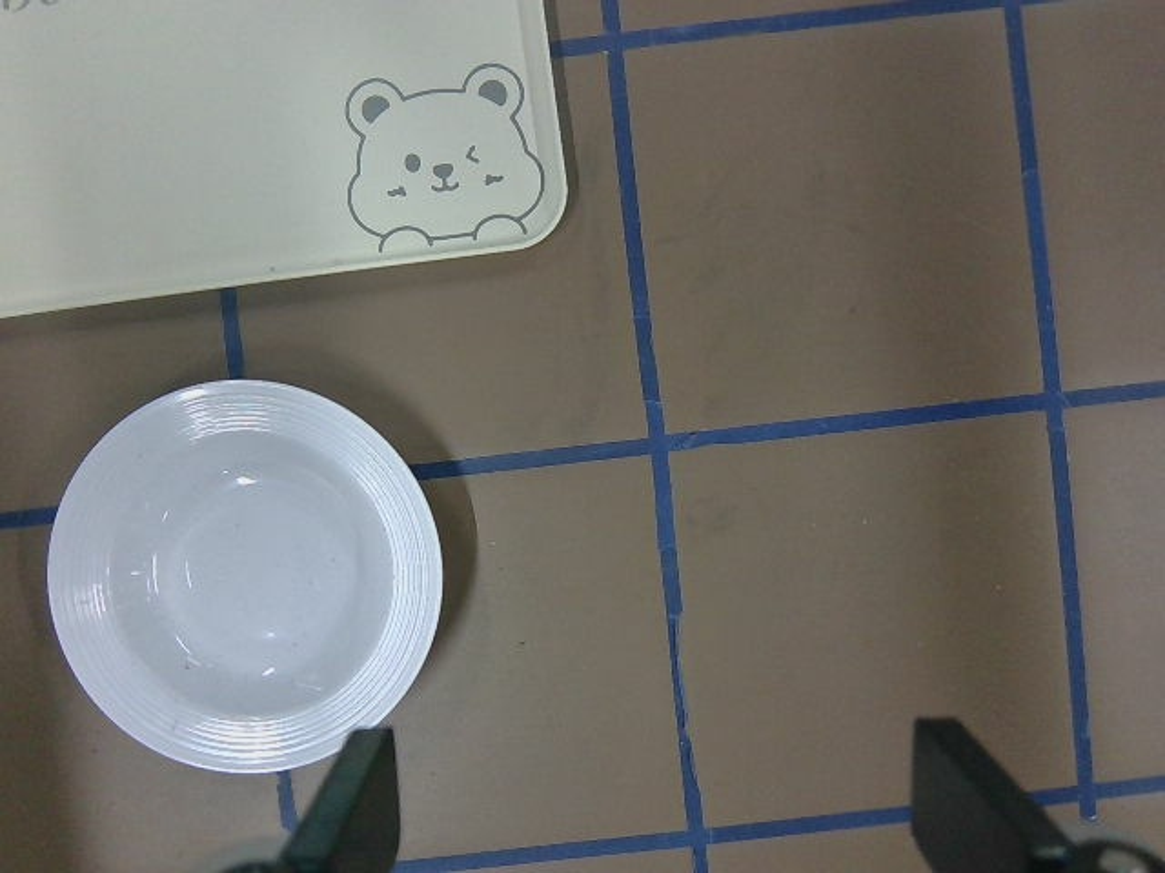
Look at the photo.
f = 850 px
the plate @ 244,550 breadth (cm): 22.2
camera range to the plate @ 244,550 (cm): 50.1
